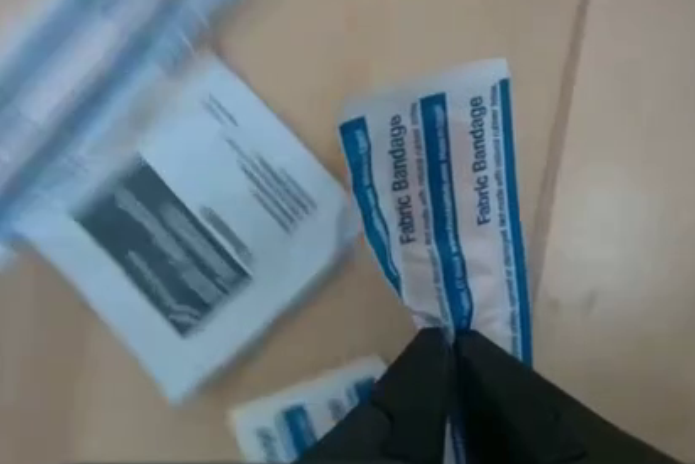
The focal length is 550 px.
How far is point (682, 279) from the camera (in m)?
0.114
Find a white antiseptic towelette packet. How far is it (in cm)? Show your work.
Position in the image: (198, 243)
Endpoints: (102, 317), (296, 136)
Span in the image = √((296 − 102)² + (317 − 136)²) = 265 px
Actual span ≈ 5.7 cm
Depth = focal length × actual span ÷ span in the image = 550 × 5.7 ÷ 265 = 11.8 cm
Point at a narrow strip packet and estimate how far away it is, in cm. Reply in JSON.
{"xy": [449, 203], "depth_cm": 10.0}
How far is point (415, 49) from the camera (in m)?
0.117
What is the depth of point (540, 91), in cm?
11.6
